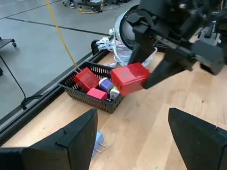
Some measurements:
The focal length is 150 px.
Tool tip moves 40 centimeters along its heading. Still short of the basket at (89, 90) afterwards?
A. No
B. Yes

A

Is the basket at (89, 90) to the gripper's left or to its right?
A. right
B. left

B

